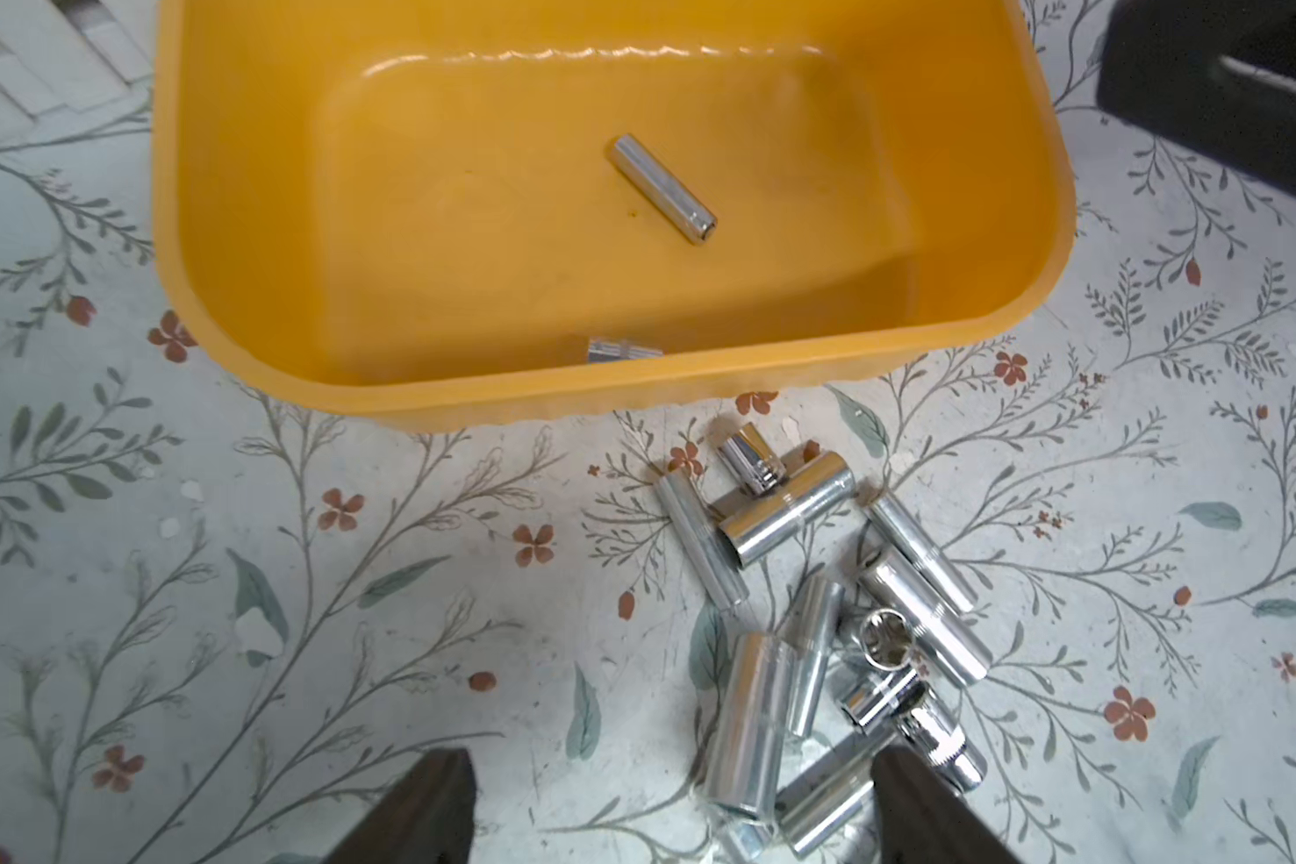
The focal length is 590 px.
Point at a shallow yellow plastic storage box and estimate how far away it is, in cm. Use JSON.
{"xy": [405, 232], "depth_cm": 20.7}
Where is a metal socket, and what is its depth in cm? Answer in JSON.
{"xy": [774, 517], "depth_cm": 19.4}
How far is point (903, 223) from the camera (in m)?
0.234
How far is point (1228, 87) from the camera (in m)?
0.089
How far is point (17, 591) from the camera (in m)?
0.174
